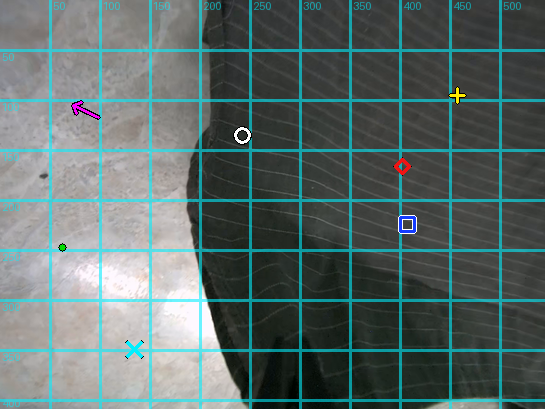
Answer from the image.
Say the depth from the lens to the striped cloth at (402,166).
~0.228 m
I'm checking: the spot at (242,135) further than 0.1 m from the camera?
yes
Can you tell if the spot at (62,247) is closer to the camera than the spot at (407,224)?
yes
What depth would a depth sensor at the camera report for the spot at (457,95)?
~0.238 m
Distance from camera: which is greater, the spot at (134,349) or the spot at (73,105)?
the spot at (134,349)
